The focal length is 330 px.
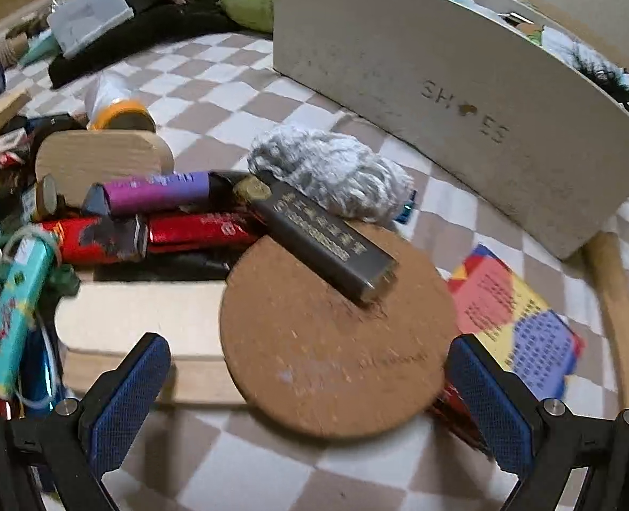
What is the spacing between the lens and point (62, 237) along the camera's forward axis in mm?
124

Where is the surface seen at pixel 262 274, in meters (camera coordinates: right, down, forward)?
(-0.021, 0.008, 0.132)

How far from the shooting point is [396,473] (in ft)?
0.357

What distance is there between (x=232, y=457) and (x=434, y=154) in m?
0.219

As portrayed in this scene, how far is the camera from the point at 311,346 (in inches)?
4.54

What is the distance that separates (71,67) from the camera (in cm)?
25.3

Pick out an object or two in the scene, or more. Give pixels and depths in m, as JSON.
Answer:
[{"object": "cork coaster", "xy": [334, 333], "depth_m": 0.119}]

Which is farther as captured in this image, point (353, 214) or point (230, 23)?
point (230, 23)

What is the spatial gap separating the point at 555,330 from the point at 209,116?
26.1cm

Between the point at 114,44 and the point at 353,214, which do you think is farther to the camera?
the point at 114,44

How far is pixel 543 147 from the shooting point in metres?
0.156

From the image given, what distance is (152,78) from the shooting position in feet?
0.849

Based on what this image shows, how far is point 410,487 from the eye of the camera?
4.15 inches

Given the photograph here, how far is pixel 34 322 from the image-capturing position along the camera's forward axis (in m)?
0.110

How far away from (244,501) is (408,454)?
68 millimetres

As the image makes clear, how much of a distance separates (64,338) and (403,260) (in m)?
0.155

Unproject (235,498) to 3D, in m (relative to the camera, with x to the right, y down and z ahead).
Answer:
(-0.030, 0.093, 0.098)

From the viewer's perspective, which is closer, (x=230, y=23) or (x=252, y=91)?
(x=252, y=91)
